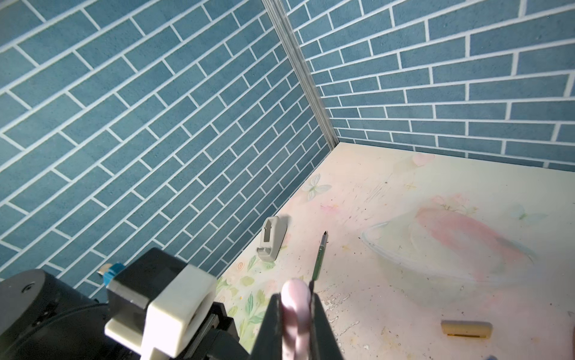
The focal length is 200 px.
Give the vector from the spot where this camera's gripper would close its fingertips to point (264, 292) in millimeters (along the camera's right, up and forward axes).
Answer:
(-70, -198, 425)

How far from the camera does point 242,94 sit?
0.600 meters

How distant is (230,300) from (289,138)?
0.514 m

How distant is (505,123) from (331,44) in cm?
42.2

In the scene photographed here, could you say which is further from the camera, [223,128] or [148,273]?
[223,128]

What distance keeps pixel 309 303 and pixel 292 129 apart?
2.264 feet

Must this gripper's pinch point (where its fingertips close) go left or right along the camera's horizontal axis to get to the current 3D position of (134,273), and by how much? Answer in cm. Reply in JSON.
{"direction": "left", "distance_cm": 8.4}

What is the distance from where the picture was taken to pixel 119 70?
43.9 centimetres

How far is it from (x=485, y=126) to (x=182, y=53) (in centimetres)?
70.1

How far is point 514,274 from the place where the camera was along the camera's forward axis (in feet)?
1.029

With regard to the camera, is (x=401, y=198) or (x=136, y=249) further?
(x=136, y=249)

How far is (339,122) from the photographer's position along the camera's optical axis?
746mm

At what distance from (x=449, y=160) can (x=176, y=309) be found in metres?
0.613

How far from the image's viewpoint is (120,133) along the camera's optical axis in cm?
46.6

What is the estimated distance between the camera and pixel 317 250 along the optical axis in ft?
1.716

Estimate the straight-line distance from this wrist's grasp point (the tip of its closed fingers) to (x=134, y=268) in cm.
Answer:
8.8

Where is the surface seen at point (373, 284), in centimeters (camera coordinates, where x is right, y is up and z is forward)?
(16.2, -17.9, 40.3)

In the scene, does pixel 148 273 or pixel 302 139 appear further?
pixel 302 139

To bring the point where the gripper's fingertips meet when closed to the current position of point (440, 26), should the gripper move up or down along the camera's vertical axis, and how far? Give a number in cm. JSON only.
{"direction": "up", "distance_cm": 32.4}

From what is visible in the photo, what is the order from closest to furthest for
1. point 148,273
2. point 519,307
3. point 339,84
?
point 148,273 < point 519,307 < point 339,84

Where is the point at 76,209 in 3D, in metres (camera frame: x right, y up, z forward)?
(-0.486, -0.043, 0.454)

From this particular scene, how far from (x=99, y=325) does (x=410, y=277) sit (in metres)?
0.438

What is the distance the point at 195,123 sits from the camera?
548 mm

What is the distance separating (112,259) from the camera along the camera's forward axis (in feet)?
1.688

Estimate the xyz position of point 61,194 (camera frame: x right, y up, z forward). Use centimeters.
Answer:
(-49.8, -1.2, 43.5)

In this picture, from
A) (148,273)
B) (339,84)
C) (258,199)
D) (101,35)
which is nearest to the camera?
(148,273)

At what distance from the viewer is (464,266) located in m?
0.351
